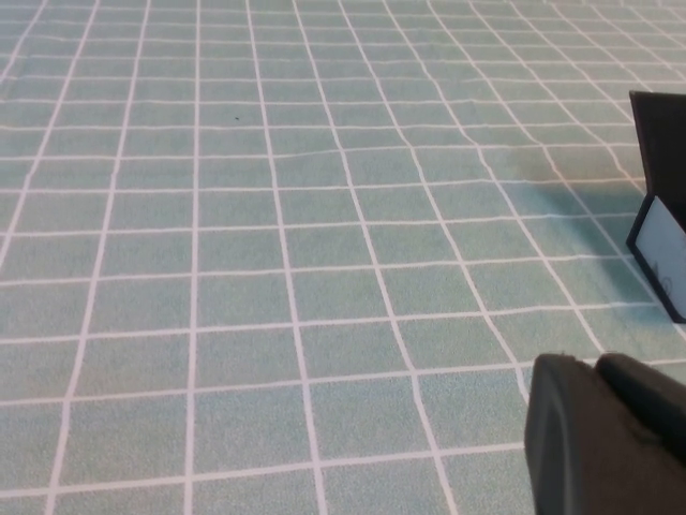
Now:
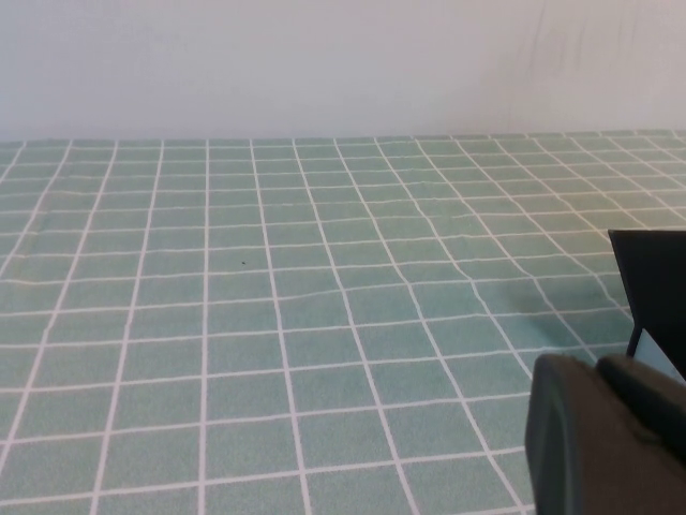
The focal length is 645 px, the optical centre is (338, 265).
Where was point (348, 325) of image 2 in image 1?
[347, 186]
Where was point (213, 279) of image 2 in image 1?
[205, 133]
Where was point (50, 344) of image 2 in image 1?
[33, 190]
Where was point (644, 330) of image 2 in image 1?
[657, 198]
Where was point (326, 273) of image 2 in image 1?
[324, 132]
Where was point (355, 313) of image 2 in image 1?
[354, 175]
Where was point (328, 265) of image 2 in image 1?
[327, 125]
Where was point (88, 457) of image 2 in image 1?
[75, 301]
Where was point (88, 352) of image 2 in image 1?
[73, 200]
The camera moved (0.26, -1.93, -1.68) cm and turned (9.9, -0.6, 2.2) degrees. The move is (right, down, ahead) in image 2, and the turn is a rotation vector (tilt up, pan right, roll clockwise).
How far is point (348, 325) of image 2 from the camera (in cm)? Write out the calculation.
Match in image 1: (347, 186)
Lens distortion: small
Without the rotation = (347, 186) rotated by (-9.9, 0.6, -2.2) degrees = (353, 297)
Shift in y = 297 - 325 = -28 px
Pixels from centre = 297 - 265 = 32 px
Depth = (focal length * move down - pixels from centre * move ahead) / shift = (645 * (-1.93) - 32 * (-1.68)) / (-28) = (-1244.85 - (-53.76)) / (-28) = -1191.09 / (-28) = 42.5 cm
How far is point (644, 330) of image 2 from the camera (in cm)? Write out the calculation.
Match in image 1: (657, 198)
Lens distortion: small
Without the rotation = (657, 198) rotated by (-9.9, 0.6, -2.2) degrees = (663, 297)
Shift in y = 297 - 330 = -33 px
Pixels from centre = 297 - 265 = 32 px
Depth = (focal length * move down - pixels from centre * move ahead) / shift = (645 * (-1.93) - 32 * (-1.68)) / (-33) = (-1244.85 - (-53.76)) / (-33) = -1191.09 / (-33) = 36.1 cm
